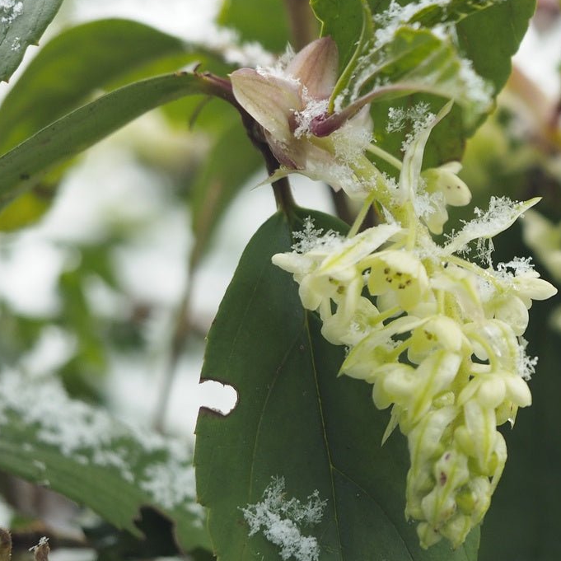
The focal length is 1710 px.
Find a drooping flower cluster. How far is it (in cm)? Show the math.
Pixel: (424, 320)
Endpoints: (286, 79), (483, 514)
Size in the image = √((483 − 286)² + (514 − 79)²) = 478 px
True size ≈ 4.4 cm
Depth = focal length × true size / size in the image = 1710 × 4.4 / 478 = 15.7 cm
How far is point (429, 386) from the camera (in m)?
0.153
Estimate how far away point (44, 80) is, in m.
0.213
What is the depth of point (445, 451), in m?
0.152
